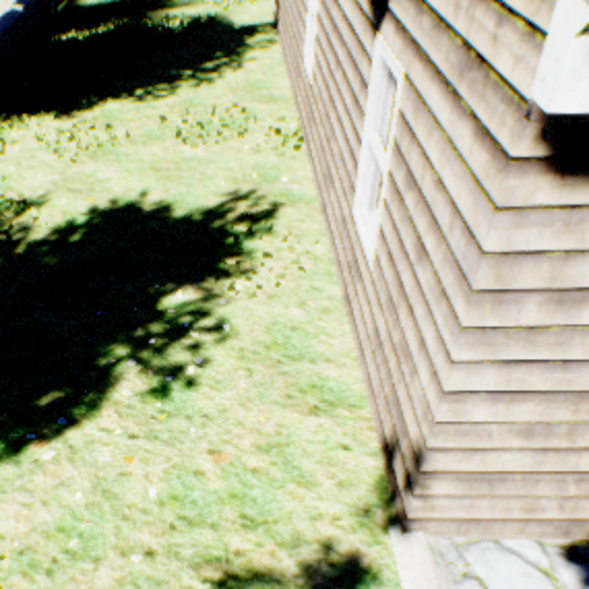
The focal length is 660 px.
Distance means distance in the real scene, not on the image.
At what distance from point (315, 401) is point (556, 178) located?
315cm

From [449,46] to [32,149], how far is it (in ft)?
27.3

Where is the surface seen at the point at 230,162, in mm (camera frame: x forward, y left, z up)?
(10379, 1036, 1931)

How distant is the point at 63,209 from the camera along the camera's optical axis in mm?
8956

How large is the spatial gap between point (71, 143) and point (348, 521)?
839 centimetres

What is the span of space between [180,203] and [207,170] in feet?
3.67

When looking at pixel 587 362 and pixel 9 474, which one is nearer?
pixel 587 362

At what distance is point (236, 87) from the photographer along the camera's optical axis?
13.3m

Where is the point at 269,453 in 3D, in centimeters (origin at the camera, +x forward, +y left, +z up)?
(541, 22, -133)

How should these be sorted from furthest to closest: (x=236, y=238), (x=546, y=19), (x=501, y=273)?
(x=236, y=238), (x=501, y=273), (x=546, y=19)

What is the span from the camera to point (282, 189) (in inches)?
380

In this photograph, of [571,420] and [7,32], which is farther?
[7,32]

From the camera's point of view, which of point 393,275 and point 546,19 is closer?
point 546,19

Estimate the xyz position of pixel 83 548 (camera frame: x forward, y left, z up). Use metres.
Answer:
(4.46, 1.54, -1.86)

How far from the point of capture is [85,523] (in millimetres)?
4642

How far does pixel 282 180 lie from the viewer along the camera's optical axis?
9.76 meters

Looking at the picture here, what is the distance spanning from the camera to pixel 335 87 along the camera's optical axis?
26.5 feet

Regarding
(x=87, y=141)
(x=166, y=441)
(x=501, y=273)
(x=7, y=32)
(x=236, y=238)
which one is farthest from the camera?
(x=7, y=32)

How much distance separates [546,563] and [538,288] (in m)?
2.21

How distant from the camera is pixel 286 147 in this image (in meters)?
10.9

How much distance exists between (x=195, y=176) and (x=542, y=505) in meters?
6.86

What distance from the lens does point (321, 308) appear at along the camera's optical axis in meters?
7.23

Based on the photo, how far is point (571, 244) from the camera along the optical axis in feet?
11.7
